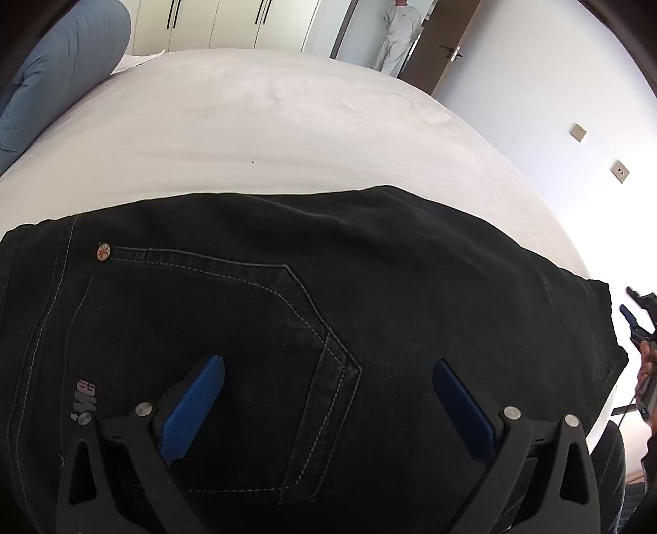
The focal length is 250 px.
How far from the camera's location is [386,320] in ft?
0.398

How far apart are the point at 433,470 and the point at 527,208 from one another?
466 millimetres

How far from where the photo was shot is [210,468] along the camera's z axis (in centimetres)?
6.6

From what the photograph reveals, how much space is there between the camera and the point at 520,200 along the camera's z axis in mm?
354

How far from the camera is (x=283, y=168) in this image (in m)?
0.191

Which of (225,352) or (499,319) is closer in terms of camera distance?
(225,352)

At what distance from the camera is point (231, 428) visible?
7.8 cm

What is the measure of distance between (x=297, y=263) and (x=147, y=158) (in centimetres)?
18.1

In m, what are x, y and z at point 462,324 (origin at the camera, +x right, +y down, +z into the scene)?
(0.079, 0.026, 0.134)

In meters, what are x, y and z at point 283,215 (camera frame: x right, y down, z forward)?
(-0.025, -0.036, 0.132)

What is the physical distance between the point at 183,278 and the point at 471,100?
7.456 ft

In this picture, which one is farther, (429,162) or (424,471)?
(429,162)

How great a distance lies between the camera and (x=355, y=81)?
529 millimetres

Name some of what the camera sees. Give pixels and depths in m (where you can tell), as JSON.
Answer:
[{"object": "white bed", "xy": [267, 123], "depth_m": 0.240}, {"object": "rolled blue duvet", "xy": [61, 78]}]

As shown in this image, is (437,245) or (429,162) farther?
(429,162)

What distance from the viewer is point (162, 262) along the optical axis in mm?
102

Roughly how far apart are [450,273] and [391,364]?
7.9cm

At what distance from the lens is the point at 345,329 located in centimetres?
11.3
